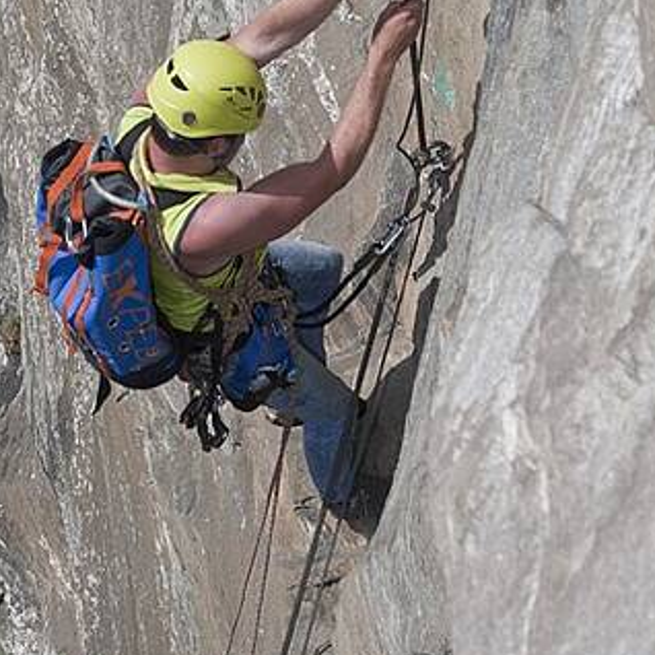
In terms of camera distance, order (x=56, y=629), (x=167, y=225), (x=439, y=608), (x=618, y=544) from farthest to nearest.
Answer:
(x=56, y=629), (x=167, y=225), (x=439, y=608), (x=618, y=544)

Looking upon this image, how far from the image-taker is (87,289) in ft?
17.1

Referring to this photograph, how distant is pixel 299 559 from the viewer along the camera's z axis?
6698 mm

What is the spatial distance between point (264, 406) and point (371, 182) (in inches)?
37.9

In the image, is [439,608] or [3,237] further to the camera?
[3,237]

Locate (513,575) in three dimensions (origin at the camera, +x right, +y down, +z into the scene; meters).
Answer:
(0.34, 0.45, 3.33)

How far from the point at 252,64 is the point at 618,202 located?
69.8 inches

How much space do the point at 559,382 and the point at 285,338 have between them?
2.43m

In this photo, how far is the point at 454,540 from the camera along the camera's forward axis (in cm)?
353

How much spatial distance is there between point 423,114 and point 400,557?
185cm

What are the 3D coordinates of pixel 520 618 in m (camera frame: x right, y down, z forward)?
(0.34, 0.52, 3.27)

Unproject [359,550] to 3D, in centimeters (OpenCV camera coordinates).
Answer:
(11, 77, 626)

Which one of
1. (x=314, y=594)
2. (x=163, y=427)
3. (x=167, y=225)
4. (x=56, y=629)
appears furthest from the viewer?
(x=56, y=629)

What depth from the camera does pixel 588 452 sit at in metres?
3.20

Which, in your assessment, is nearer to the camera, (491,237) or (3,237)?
(491,237)

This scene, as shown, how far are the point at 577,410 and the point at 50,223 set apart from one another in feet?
8.06

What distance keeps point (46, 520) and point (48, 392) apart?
0.85 m

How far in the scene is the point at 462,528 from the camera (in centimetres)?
350

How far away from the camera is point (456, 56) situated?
546 cm

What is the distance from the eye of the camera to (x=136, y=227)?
198 inches

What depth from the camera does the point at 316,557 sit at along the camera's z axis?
6525mm

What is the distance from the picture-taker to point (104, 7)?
840 cm
